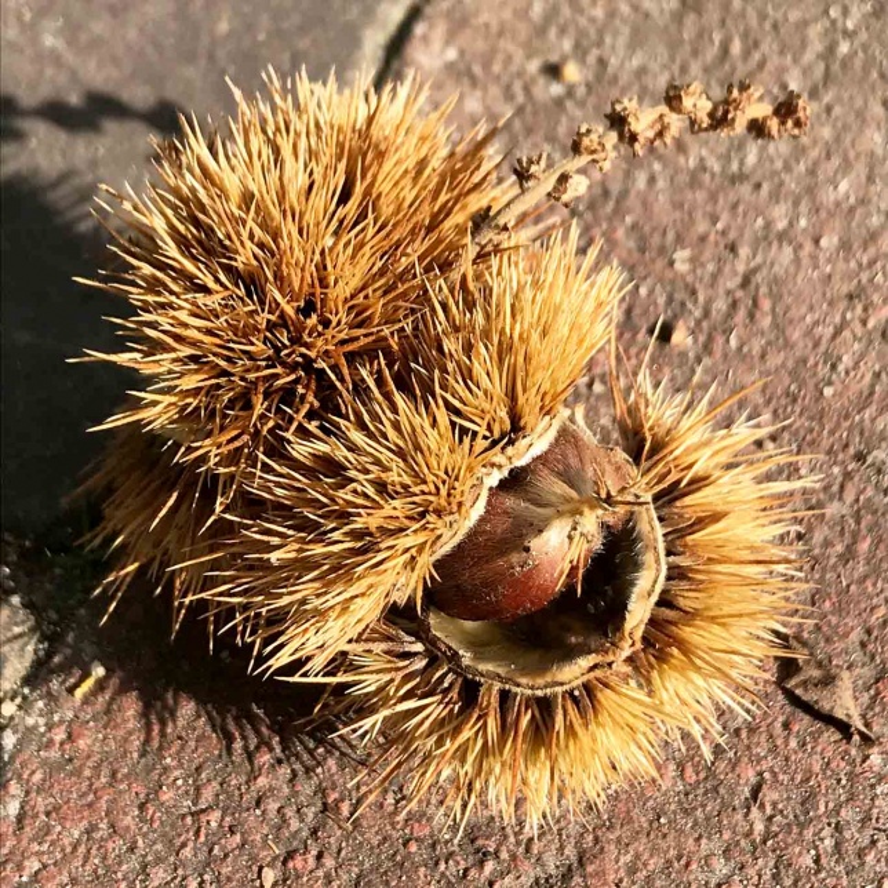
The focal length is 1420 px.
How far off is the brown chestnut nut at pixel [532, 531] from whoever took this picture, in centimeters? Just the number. 17.8
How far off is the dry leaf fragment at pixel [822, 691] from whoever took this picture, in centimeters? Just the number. 22.3
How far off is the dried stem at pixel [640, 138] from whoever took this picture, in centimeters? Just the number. 17.4
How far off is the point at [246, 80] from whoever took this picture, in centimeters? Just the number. 24.3
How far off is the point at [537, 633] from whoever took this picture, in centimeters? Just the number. 19.6
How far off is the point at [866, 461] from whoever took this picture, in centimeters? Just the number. 22.9
